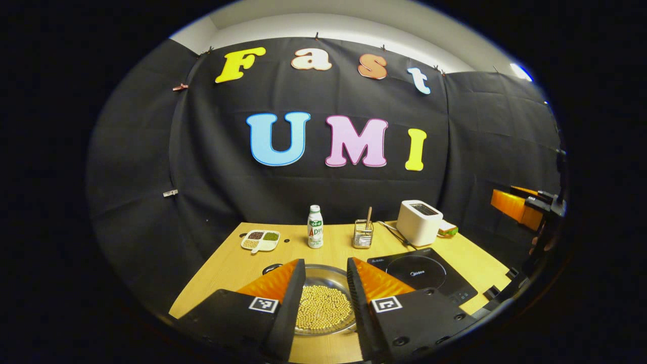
Question: What's the depth of the induction cooktop located at (421,276) in this frame?
[1] 34.0 cm [2] 67.0 cm
Answer: [1] 34.0 cm

Question: What's the length of the vector from the point at (253,234) to the wooden table located at (227,268)?
[1] 52.9 cm [2] 24.5 cm
Answer: [2] 24.5 cm

Question: Which sits closer to the camera, the point at (253,234) or the wooden table located at (227,268), in this frame?
[1] the point at (253,234) [2] the wooden table located at (227,268)
Answer: [2] the wooden table located at (227,268)

Question: depth check: the point at (218,239) vs the point at (448,244), which is farther
[1] the point at (218,239) [2] the point at (448,244)
Answer: [1] the point at (218,239)

Question: The point at (257,265) — depth?
[1] 98.1 cm [2] 48.4 cm [3] 199.0 cm
Answer: [2] 48.4 cm

Question: I'd like the distance from the camera to the point at (227,216).
[1] 41.9 cm [2] 80.8 cm [3] 21.7 cm [4] 11.3 cm
Answer: [2] 80.8 cm

Question: What depth would a depth sensor at the camera report for the point at (211,271)?
[1] 22.0 cm [2] 38.8 cm
Answer: [2] 38.8 cm

Question: Let me know the depth of the point at (302,118).
[1] 76.5 cm [2] 155.0 cm [3] 314.3 cm [4] 37.7 cm
Answer: [1] 76.5 cm

